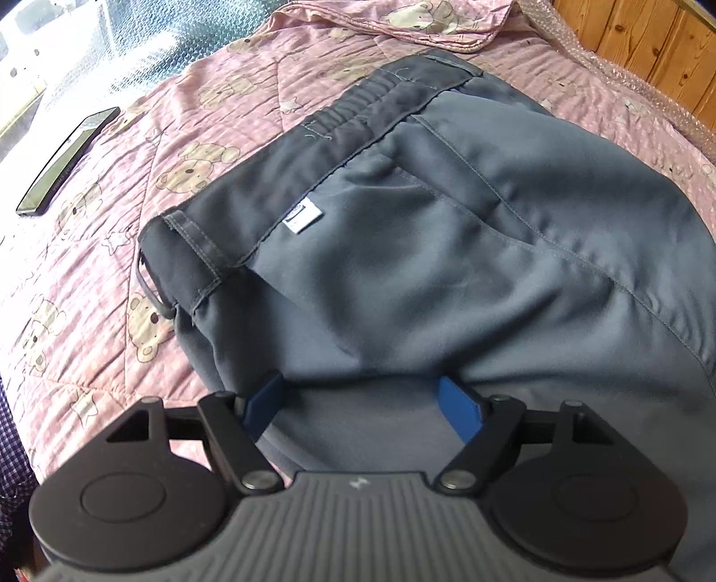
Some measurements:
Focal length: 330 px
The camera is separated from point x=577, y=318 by 13.3 centimeters.
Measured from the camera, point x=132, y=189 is 22.1 centimeters away.
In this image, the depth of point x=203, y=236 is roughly 16.0 centimeters.
